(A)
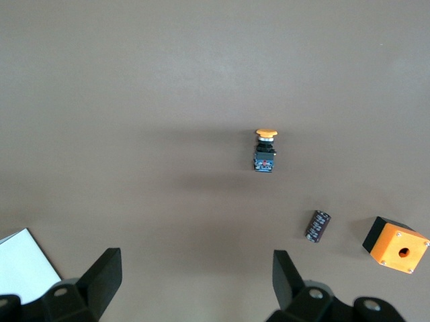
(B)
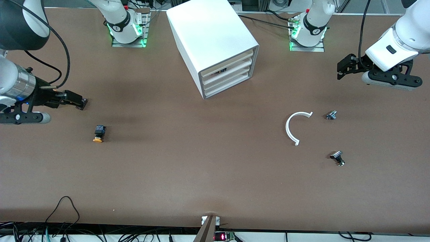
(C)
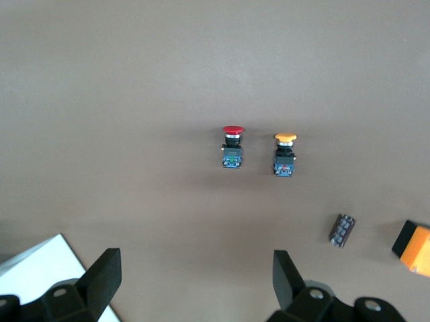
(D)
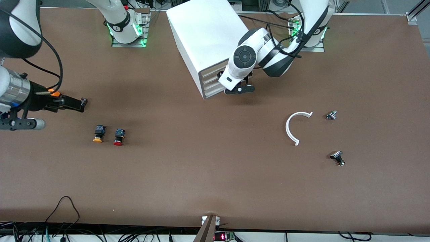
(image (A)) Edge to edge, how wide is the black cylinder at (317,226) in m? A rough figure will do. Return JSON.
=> {"estimate_m": 0.03}
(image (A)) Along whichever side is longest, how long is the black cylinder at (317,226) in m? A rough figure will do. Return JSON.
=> {"estimate_m": 0.06}
